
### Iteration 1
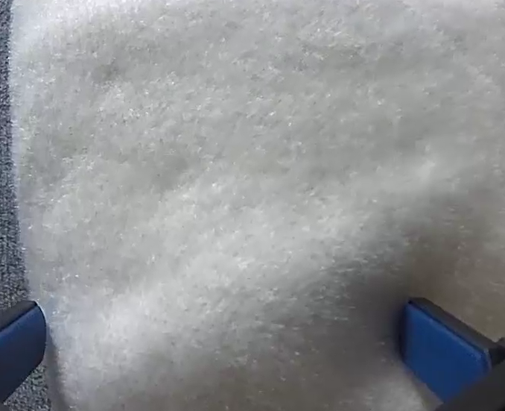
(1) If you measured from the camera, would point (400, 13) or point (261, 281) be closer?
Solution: Point (261, 281)

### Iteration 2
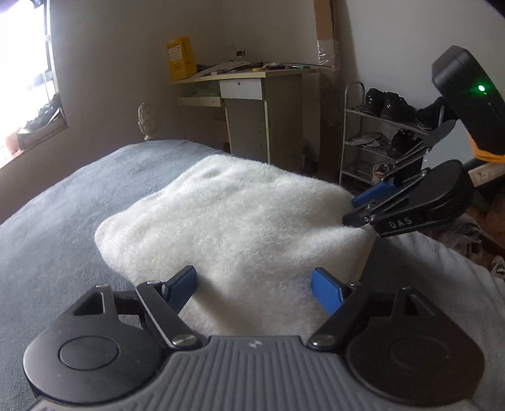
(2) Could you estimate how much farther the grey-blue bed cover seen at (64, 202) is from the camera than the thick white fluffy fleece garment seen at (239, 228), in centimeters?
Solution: 27.3 cm
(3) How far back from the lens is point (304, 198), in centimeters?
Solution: 23.3 cm
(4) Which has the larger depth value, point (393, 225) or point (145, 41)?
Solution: Point (145, 41)
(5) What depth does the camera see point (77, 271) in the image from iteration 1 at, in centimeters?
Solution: 14.6 cm
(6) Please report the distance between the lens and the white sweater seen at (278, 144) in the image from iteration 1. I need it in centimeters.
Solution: 16.2 cm
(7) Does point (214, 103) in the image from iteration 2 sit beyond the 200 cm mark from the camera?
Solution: No
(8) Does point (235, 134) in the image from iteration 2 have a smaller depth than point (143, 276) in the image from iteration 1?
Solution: No
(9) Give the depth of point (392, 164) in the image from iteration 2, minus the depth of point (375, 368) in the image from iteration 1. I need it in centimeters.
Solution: 87.2 cm
